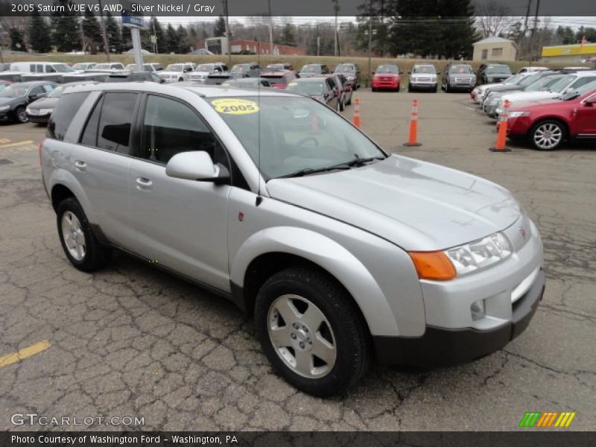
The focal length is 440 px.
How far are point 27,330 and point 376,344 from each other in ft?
8.76

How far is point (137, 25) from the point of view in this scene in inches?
869

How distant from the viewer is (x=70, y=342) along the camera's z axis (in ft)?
10.4

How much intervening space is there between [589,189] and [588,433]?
582cm

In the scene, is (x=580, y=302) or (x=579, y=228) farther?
(x=579, y=228)

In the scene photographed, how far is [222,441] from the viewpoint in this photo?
2.30 m

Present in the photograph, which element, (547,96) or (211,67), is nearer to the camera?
(547,96)

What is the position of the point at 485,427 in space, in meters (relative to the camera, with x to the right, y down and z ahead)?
(0.99, 1.08, 2.34)

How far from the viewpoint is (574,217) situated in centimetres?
566

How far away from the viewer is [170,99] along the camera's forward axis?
10.7ft

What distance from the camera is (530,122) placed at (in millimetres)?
10195

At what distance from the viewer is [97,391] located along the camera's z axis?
2.66 m

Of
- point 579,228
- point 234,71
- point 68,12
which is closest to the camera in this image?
point 579,228

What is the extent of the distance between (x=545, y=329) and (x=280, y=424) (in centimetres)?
210

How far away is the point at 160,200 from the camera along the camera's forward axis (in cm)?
321

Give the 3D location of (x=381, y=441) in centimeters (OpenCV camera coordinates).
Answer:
(43, 112, 227)

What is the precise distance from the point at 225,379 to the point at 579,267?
11.5ft

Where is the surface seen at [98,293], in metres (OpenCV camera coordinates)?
(-1.76, 0.61, 3.90)

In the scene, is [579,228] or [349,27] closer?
[579,228]

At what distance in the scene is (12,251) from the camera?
16.3 feet

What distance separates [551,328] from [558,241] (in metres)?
2.00

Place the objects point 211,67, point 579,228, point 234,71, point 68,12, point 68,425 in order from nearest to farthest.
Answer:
point 68,425 → point 579,228 → point 234,71 → point 211,67 → point 68,12

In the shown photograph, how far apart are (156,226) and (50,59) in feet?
182
